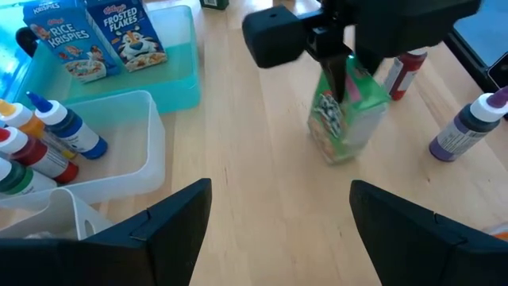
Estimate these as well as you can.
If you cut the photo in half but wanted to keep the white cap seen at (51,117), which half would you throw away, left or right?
Right
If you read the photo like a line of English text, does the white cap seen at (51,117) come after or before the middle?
Before
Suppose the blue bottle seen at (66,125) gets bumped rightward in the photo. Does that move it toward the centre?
Yes
